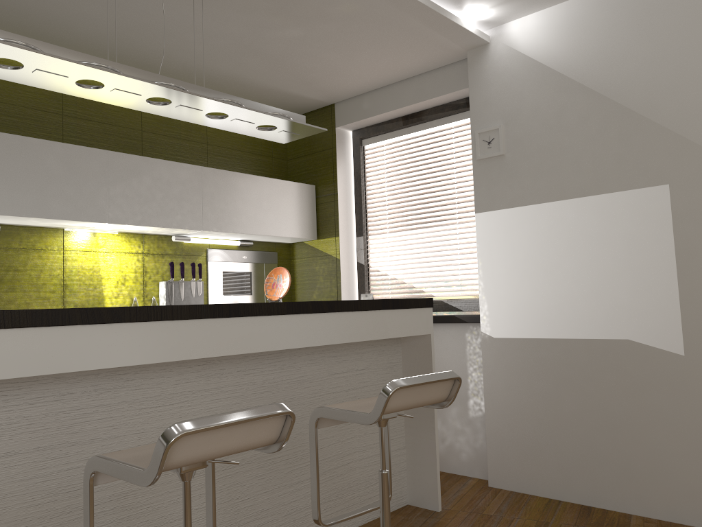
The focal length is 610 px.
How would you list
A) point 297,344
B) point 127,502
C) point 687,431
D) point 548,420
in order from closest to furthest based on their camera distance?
point 127,502 → point 297,344 → point 687,431 → point 548,420

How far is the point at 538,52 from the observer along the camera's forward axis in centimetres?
349

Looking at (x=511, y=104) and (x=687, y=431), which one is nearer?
(x=687, y=431)

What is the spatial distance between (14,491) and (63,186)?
191 centimetres

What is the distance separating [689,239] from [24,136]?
3.42 meters

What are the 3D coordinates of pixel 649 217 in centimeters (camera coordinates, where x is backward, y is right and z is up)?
(-307, 151, 23)

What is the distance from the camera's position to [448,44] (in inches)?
146

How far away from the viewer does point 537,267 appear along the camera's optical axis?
3.46 metres

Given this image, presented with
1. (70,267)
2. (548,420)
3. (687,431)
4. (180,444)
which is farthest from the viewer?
(70,267)

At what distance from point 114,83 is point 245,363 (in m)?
1.24

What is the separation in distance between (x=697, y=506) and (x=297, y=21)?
10.4 ft

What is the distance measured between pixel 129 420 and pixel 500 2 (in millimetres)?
2844

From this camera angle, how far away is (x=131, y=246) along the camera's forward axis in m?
3.98

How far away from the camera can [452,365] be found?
3950 mm

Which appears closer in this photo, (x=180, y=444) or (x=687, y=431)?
(x=180, y=444)

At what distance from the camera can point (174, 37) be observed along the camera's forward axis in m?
3.47

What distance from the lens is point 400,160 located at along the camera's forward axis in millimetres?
4515

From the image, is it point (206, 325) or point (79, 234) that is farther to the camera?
point (79, 234)

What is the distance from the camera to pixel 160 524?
2.26 meters

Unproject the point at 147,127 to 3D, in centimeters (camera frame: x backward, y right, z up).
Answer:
(-413, -138, 92)

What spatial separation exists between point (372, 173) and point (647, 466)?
35.0 ft

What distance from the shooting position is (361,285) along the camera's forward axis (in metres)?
4.70

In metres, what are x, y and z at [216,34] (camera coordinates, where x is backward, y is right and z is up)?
(-3.45, -0.76, 1.30)
